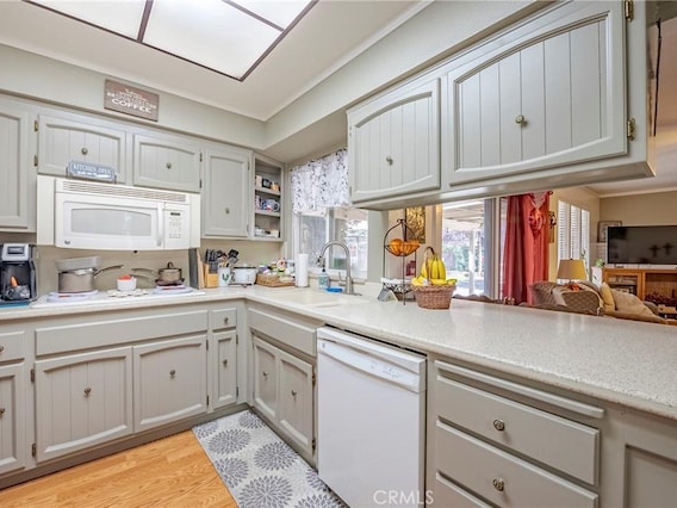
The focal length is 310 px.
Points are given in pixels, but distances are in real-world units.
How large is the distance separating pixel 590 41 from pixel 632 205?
6435mm

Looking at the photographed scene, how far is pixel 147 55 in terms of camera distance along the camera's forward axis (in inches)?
73.2

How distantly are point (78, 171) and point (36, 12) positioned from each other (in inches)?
31.2

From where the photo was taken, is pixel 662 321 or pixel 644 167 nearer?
pixel 644 167

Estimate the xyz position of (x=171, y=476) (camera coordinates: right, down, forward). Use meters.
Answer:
(-0.87, 1.16, 1.61)

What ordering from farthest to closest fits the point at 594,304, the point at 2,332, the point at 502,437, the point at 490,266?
the point at 490,266
the point at 594,304
the point at 2,332
the point at 502,437

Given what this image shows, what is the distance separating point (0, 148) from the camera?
1727mm

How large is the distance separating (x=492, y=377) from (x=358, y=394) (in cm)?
56

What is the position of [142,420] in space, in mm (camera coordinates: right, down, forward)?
(-1164, 985, 1829)

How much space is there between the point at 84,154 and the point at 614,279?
6.24 metres

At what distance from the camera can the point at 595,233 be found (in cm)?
526

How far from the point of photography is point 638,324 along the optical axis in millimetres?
1310

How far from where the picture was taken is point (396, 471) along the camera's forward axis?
3.69 ft

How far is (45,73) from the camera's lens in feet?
5.91

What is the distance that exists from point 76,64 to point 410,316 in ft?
8.06

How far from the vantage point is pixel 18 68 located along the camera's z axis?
1.73m

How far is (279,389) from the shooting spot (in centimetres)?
185

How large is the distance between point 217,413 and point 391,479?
1457 mm

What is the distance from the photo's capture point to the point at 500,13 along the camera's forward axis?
122 cm

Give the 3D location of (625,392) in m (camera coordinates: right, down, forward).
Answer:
(0.61, 0.30, 0.68)

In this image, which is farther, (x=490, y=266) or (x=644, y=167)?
(x=490, y=266)

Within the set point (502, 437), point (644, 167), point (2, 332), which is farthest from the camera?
point (2, 332)
